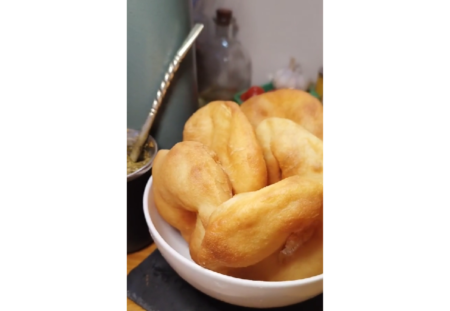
How far does the camera sit from the golden brown fried bread at pixel (261, 223) in cm? Reply in plain English.
Around 39 cm.
